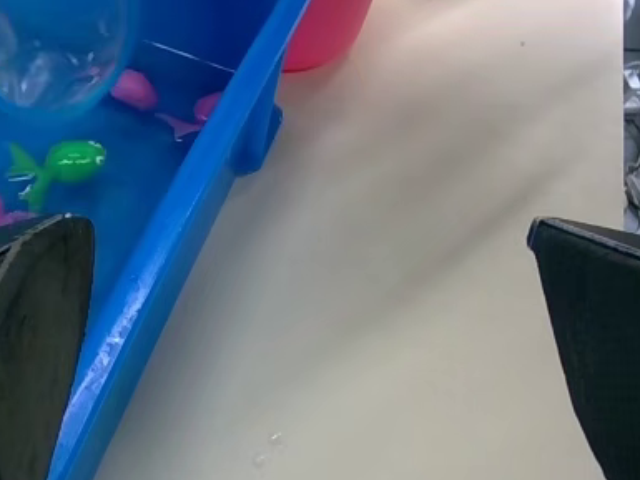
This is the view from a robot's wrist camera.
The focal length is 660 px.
**Question:** Would you say pixel x=163, y=210 is behind pixel x=454, y=30, depth-wise, from the camera's view?
[a] Yes [b] No
**Answer:** [b] No

**Question:** Compute the depth difference, pixel x=433, y=85 minus pixel x=45, y=163.
[a] 4.8 inches [b] 16.7 inches [c] 31.2 inches [d] 9.0 inches
**Answer:** [a] 4.8 inches

**Question:** Say whether pixel x=539, y=30 is located less than 30 inches from the camera that shot this.
[a] Yes [b] No
**Answer:** [a] Yes

**Question:** Quick one: pixel x=361, y=108 or pixel x=14, y=55, which is farther out from the camera?
[a] pixel x=361, y=108 [b] pixel x=14, y=55
**Answer:** [a] pixel x=361, y=108

